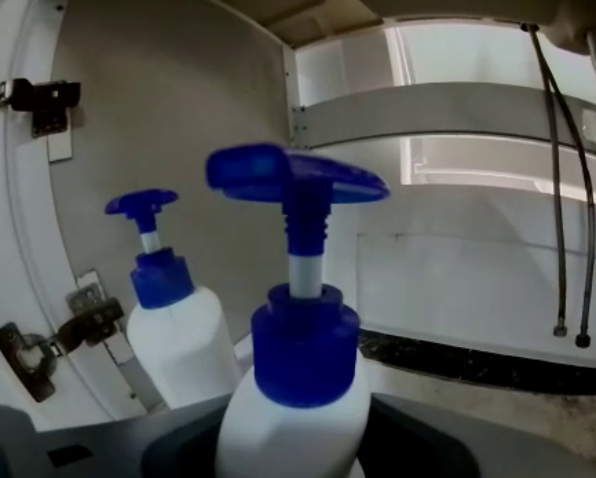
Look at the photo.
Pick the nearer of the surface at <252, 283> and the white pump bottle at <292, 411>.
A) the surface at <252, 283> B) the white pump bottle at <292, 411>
B) the white pump bottle at <292, 411>
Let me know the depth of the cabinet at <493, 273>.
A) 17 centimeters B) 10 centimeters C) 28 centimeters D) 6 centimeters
C) 28 centimeters
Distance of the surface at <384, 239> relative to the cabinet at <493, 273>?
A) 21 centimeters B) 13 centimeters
A) 21 centimeters
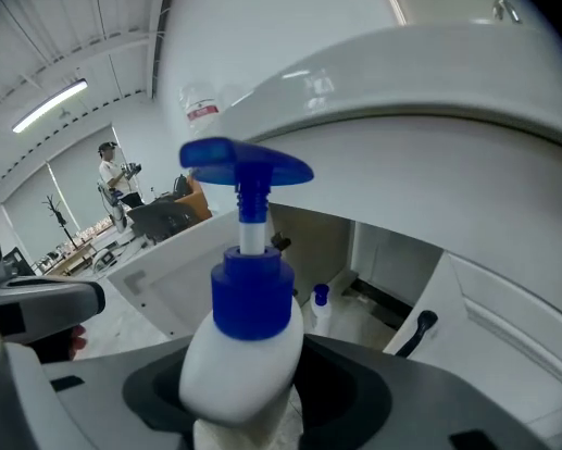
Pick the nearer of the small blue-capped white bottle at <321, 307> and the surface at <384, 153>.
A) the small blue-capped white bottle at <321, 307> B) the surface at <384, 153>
B) the surface at <384, 153>
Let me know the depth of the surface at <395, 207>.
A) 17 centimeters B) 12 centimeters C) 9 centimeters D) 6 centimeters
B) 12 centimeters
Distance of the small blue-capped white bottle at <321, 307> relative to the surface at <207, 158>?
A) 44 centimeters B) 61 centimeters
A) 44 centimeters
